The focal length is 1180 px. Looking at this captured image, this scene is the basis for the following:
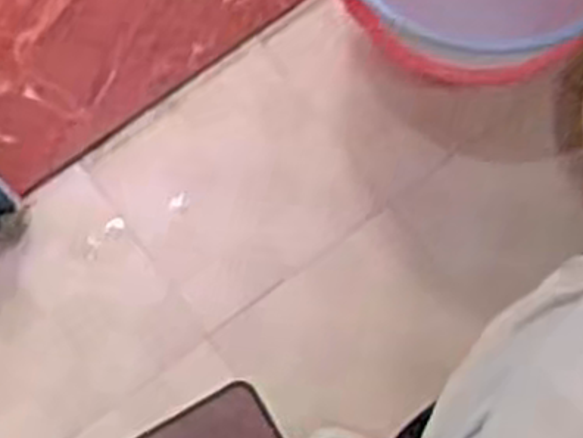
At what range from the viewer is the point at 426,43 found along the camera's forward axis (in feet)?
5.01

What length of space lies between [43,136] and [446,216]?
56.2 centimetres

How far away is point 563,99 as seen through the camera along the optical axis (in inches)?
61.36

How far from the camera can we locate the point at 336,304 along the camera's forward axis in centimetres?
157.5

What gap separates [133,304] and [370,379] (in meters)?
0.33

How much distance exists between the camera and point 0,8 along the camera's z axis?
5.497 feet

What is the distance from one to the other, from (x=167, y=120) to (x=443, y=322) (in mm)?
464

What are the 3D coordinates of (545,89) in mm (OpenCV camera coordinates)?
(328, -168, 1552)

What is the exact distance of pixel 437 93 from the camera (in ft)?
5.10

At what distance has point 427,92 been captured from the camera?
1.56 metres

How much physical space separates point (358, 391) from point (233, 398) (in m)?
0.16

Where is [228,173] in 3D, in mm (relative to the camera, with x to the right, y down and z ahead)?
(-85, -62, 1597)

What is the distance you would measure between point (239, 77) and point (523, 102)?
0.38 metres

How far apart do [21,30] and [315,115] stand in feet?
1.48

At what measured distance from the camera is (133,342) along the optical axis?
1.56m

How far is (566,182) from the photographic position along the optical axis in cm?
159.7

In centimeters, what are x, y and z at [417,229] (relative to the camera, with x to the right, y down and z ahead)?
(16.6, 1.4, 158.2)

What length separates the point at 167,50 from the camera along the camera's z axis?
1.68 meters
